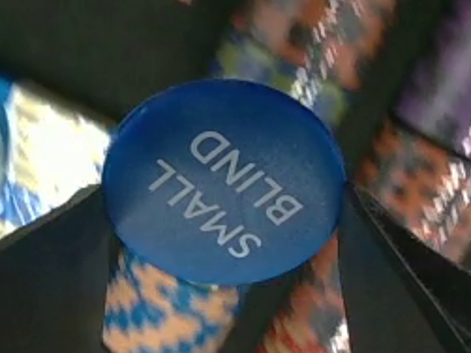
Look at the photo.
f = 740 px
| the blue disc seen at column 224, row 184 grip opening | 4.6 cm |
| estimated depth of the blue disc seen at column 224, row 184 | 14.1 cm |
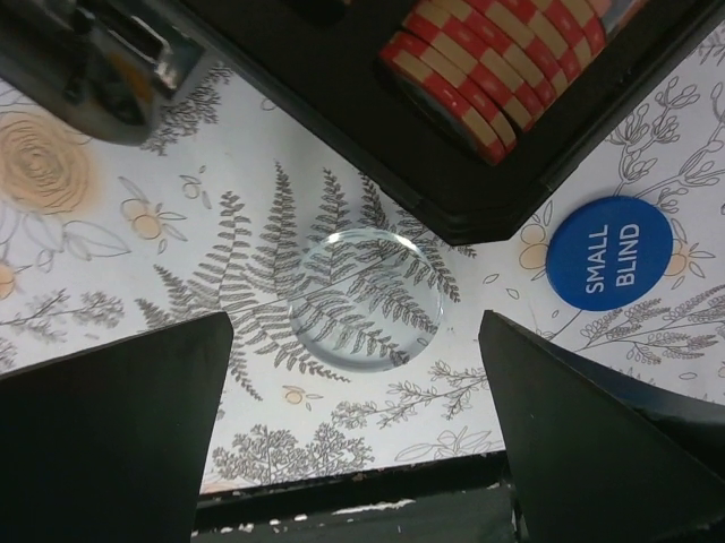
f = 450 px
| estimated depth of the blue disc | 17.4 cm |
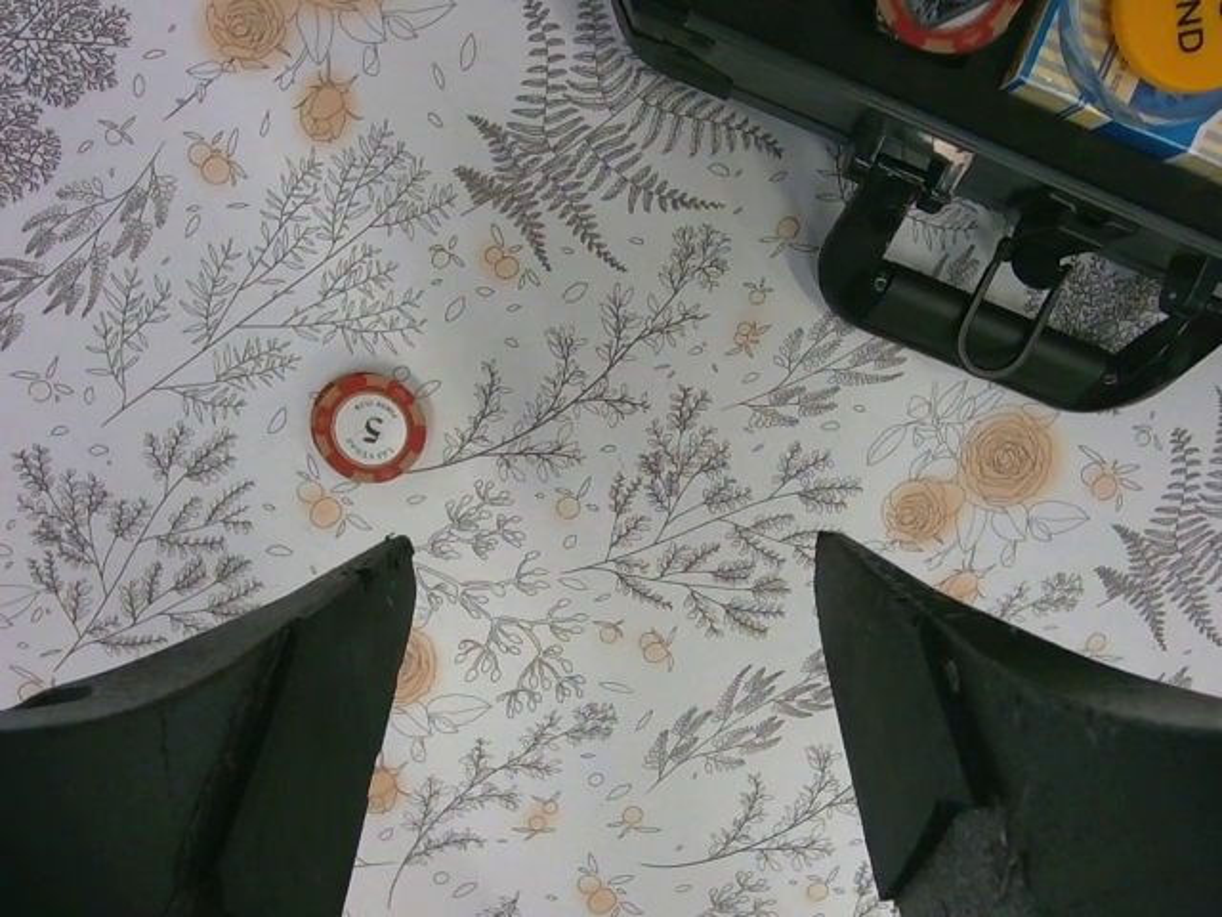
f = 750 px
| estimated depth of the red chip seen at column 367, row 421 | 27.2 cm |
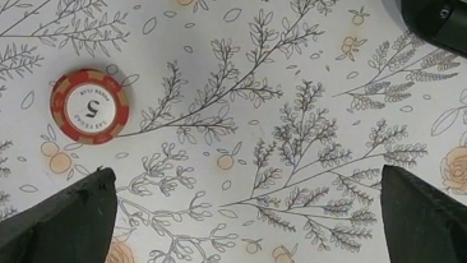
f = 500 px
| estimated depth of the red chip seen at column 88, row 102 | 26.5 cm |
